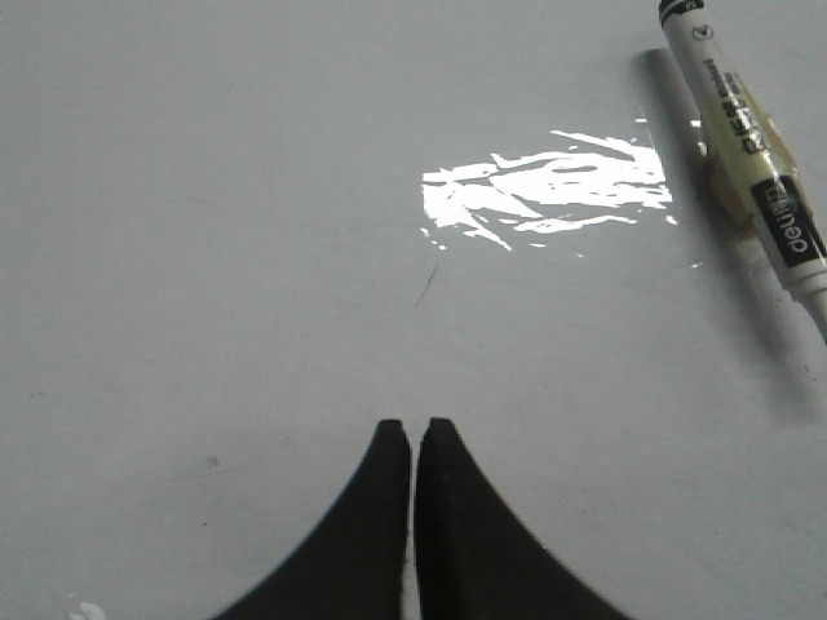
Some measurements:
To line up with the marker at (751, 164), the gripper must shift right.
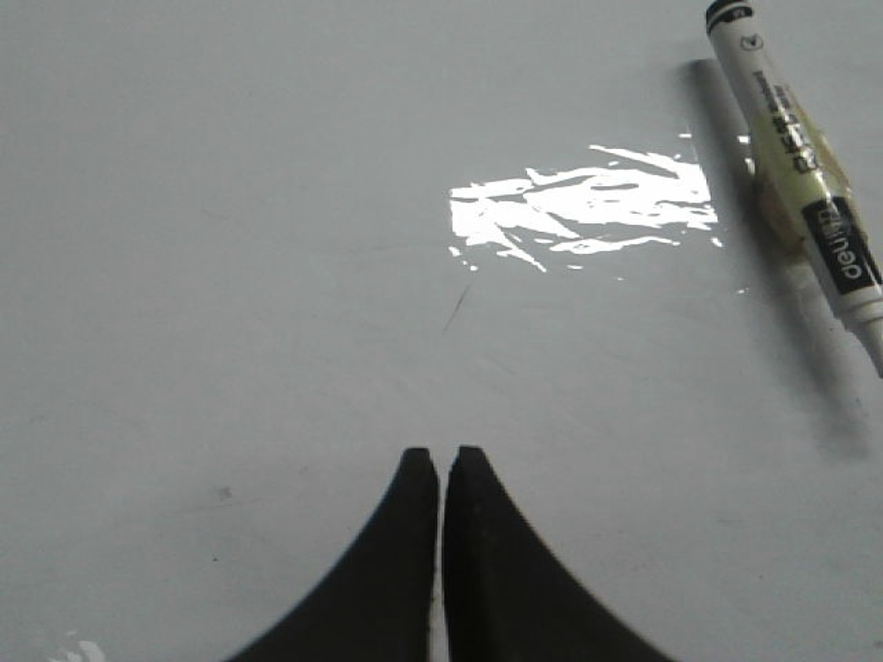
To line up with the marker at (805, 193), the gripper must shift right.
